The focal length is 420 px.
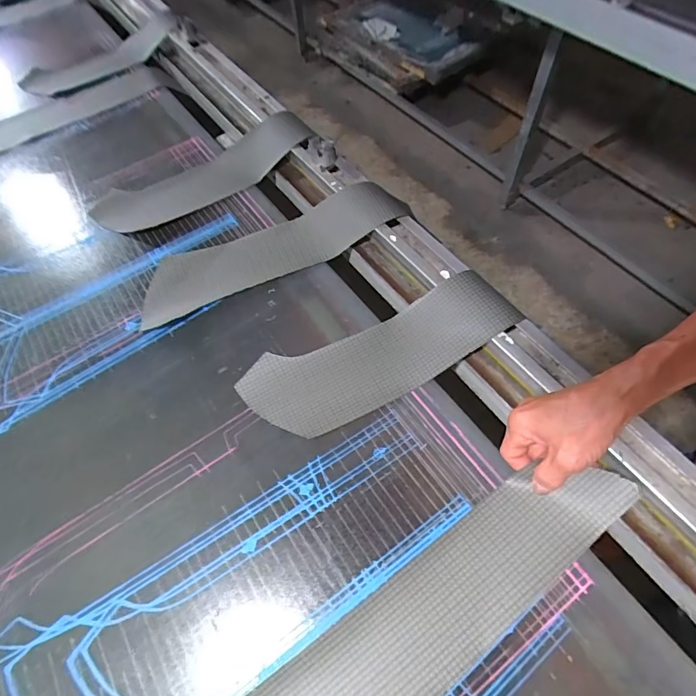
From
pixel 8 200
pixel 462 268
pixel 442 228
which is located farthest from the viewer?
pixel 442 228

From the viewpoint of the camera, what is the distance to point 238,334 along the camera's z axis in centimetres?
50.5

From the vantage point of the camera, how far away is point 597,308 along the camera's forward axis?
1.261 meters

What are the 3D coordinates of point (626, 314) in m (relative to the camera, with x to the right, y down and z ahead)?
(0.823, -0.100, 1.240)

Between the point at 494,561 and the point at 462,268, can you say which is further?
the point at 462,268

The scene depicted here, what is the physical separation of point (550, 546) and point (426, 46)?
1.846 meters

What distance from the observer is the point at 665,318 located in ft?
4.001

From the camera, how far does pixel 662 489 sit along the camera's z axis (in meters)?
0.368

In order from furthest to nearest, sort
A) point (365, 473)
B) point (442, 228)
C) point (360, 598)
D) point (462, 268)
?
point (442, 228) → point (462, 268) → point (365, 473) → point (360, 598)

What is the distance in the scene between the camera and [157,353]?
49.6cm

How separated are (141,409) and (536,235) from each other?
1327mm

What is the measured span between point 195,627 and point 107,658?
73 millimetres

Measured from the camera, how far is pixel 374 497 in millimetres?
405

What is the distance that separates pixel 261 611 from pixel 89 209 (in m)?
0.604

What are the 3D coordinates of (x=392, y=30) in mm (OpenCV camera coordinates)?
(201, -1444, 1907)

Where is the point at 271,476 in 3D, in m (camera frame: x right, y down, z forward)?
(-0.076, 0.128, 0.419)

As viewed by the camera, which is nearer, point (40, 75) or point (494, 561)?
point (494, 561)

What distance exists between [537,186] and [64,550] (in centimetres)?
159.5

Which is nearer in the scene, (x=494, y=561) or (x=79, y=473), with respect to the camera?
(x=494, y=561)

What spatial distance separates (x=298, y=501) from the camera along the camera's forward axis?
15.94 inches

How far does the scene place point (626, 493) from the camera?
356 mm

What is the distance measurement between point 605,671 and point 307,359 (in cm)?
37.9

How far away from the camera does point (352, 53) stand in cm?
211.6
